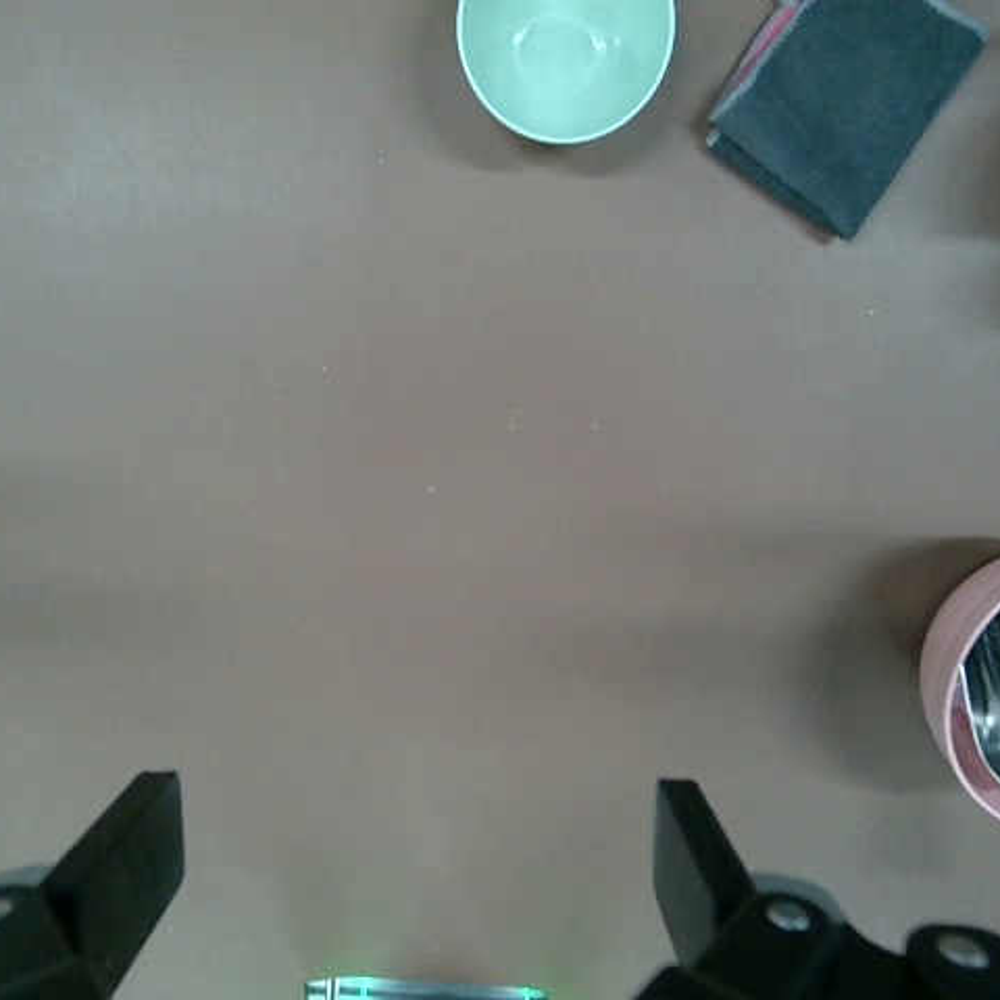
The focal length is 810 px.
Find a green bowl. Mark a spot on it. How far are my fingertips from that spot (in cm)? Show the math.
Where the fingertips would meet: pixel (425, 796), depth ≈ 16.4 cm
Green bowl: pixel (565, 65), depth ≈ 48.1 cm
Forward = object depth − fingertip depth = 48.1 − 16.4 = 31.7 cm
Right of the fingertips ≈ 6.3 cm
Down from the fingertips ≈ -32.2 cm
Distance = √(forward² + right² + down²) = √(31.7² + 6.3² + (-32.2)²) = 45.6 cm
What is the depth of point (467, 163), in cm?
50.3
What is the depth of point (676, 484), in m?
0.55
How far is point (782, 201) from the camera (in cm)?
50.5
